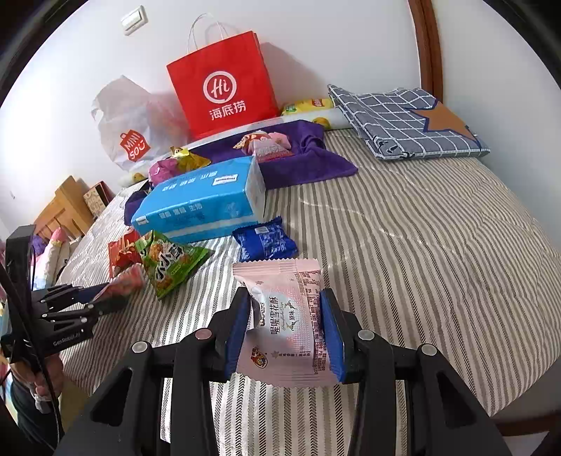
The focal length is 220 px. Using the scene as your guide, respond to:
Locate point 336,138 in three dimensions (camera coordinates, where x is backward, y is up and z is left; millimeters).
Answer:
(-389, 199, -103)

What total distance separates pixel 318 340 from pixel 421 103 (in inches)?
21.18

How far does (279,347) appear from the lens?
0.10 meters

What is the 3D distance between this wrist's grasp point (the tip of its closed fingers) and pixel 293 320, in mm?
28

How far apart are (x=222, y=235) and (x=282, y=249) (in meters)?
0.09

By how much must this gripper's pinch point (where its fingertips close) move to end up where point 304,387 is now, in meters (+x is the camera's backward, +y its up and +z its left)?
(0.030, -0.045, -0.010)

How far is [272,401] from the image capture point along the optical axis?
111mm

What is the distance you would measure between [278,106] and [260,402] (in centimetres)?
63.7

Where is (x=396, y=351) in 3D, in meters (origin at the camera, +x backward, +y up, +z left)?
(-0.068, -0.044, -0.044)

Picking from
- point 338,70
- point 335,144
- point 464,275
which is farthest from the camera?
point 338,70

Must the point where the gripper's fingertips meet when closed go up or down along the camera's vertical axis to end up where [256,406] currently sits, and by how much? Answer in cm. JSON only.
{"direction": "down", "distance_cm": 7.3}

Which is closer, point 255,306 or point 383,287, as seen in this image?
point 255,306

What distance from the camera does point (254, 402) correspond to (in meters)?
0.11

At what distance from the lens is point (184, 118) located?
51.2 centimetres

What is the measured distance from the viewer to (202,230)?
0.23 metres

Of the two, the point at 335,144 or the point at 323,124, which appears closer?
the point at 335,144

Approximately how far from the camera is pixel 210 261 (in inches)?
8.22

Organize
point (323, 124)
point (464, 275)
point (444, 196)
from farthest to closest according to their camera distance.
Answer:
1. point (323, 124)
2. point (444, 196)
3. point (464, 275)

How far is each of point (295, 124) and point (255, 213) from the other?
0.29 metres

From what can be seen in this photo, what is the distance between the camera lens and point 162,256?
0.610 feet

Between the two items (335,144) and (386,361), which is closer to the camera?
(386,361)

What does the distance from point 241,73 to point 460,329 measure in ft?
1.84

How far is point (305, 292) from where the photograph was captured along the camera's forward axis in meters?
0.11

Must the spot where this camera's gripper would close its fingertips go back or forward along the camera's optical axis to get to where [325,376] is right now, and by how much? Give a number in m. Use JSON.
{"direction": "back", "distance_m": 0.032}

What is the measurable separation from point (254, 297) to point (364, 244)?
0.389 feet

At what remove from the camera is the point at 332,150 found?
34.7 cm

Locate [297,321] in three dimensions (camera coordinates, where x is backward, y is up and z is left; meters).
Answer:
(-0.101, -0.040, -0.006)
